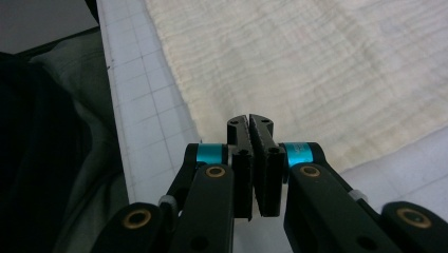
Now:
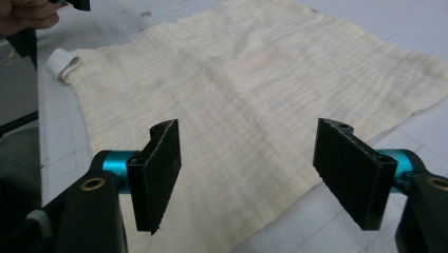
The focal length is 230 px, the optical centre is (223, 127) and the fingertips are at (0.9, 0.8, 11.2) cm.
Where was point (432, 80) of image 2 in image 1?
out of view
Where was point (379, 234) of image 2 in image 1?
out of view
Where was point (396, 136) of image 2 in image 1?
out of view
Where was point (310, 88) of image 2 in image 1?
[438, 13]
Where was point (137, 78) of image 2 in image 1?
out of view
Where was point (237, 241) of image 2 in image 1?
[347, 166]
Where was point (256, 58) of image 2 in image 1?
out of view
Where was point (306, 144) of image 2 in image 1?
[433, 79]
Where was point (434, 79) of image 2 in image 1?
out of view
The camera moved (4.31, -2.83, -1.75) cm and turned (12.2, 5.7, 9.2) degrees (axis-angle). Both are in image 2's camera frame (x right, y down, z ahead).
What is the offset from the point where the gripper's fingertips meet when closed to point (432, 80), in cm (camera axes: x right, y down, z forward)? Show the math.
Same point in image 1: out of view, so can't triangulate
Depth by eye ≈ 18.7 cm
Right of the camera ≈ 17.2 cm
Down from the camera ≈ -3.8 cm
From the fingertips = (right, down, depth) − fingertips = (17.2, -3.8, 18.7) − (0.9, 0.8, 11.2) = (16.3, -4.6, 7.5) cm
Between the fingers? no
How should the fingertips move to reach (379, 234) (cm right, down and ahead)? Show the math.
Same point in image 1: out of view, so can't triangulate
Depth by eye ≈ 12.2 cm
Right of the camera ≈ 8.4 cm
Down from the camera ≈ 5.8 cm
From the fingertips = (right, down, depth) − fingertips = (8.4, 5.8, 12.2) − (0.9, 0.8, 11.2) = (7.5, 5.0, 1.0) cm
Between the fingers? no
